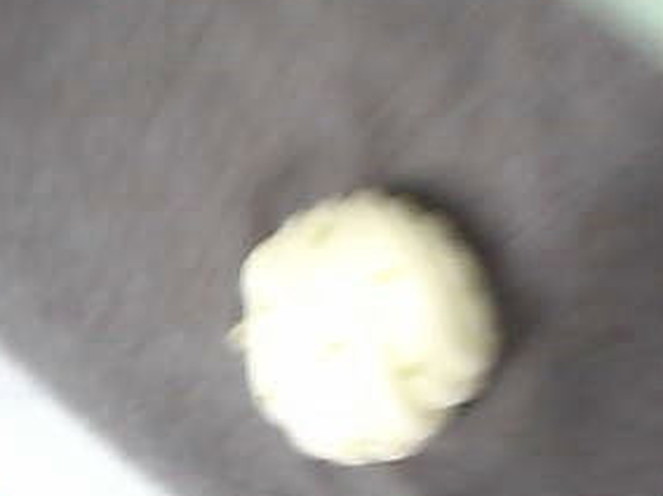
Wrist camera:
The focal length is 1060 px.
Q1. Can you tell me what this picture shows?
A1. It is a blurry view of a pale, roundish, lumpy object on a dark grey surface, with lighter areas in two corners.

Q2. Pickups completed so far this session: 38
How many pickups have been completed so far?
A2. 38 pickups have been completed so far.

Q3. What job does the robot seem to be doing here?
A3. Unclear, perhaps approaching an object

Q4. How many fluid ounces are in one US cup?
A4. 8 fluid ounces

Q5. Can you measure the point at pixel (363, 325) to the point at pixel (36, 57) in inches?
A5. 4.3 inches

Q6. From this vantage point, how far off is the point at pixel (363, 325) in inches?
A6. 8.2 inches

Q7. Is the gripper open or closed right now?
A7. Can't tell, no gripper visible

